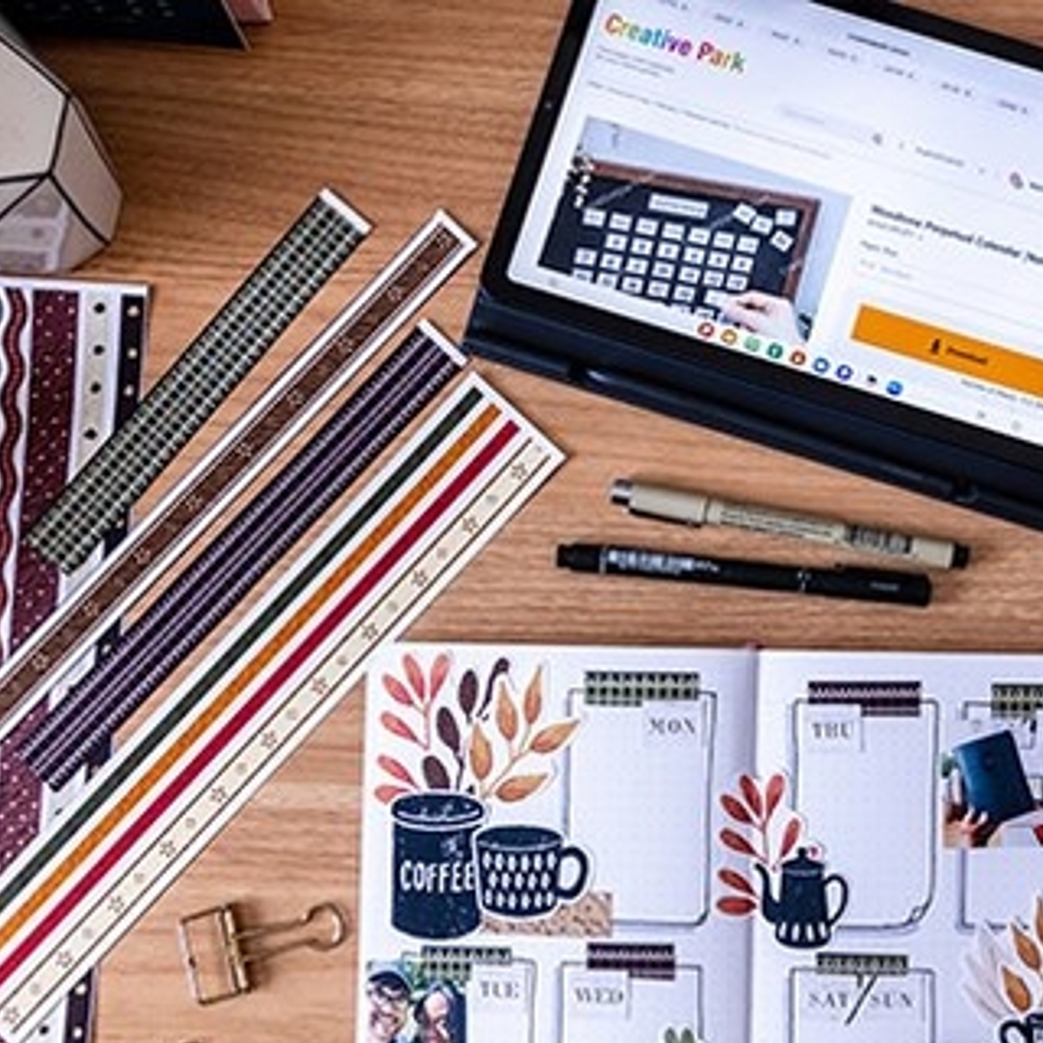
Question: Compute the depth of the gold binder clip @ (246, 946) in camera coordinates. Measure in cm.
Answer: 99.8

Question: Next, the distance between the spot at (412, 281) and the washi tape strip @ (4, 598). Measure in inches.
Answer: 7.3

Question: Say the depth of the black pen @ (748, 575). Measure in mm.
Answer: 1004

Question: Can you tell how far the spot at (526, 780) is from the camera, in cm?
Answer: 99.0

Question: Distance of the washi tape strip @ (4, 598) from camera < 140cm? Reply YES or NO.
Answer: YES

